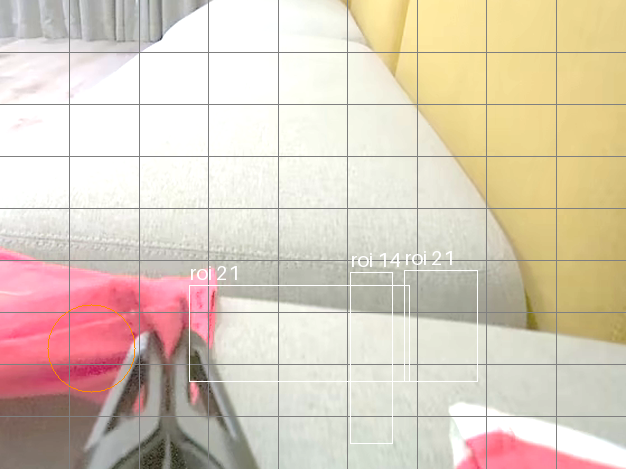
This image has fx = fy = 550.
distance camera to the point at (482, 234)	54.2 cm
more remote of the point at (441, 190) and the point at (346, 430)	the point at (441, 190)
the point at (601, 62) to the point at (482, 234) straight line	15.9 cm
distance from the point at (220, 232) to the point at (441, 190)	23.4 cm
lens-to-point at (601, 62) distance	52.6 cm
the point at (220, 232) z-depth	47.6 cm
